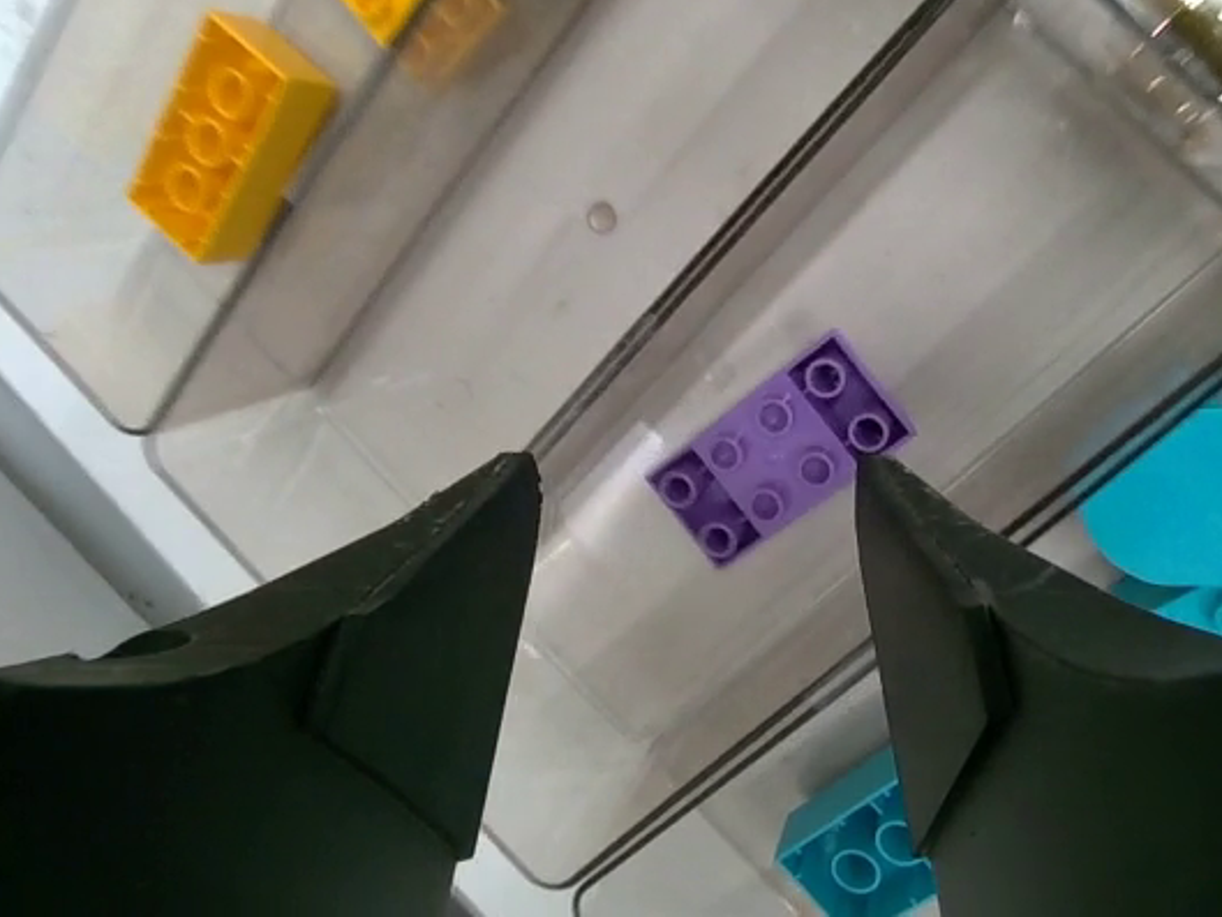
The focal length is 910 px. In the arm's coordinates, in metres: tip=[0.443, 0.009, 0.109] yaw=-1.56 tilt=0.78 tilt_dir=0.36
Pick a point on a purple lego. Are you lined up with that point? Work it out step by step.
Purple lego: at (781, 449)
Spot straight below the gripper: (798, 394)
Offset right in the image ≈ -0.004 m
Offset up in the image ≈ -0.014 m
Image right, in the arm's axes = (cos(yaw), sin(yaw)) = (cos(-1.56), sin(-1.56)) = (0.011, -1.000)
Image up, in the arm's axes = (-sin(yaw), cos(yaw)) = (1.000, 0.011)
Move = offset right × image right + offset up × image up = -0.004 × (0.011, -1.000) + (-0.014) × (1.000, 0.011) = (-0.014, 0.004) m
Goal = tip + move = (0.443, 0.009) + (-0.014, 0.004) = (0.429, 0.013) m
Distance to move = √((-0.014)² + 0.004²) = 0.015 m
Lined up (within 0.02 m)? 0.015 < 0.02, so yes
